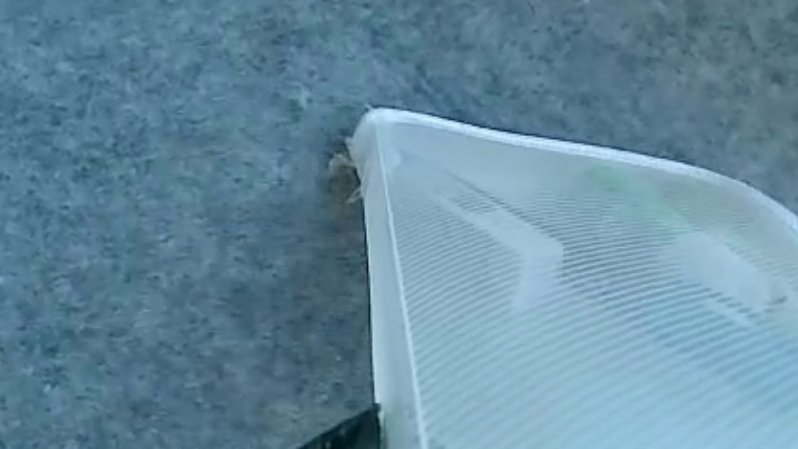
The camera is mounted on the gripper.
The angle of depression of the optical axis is 78 deg.
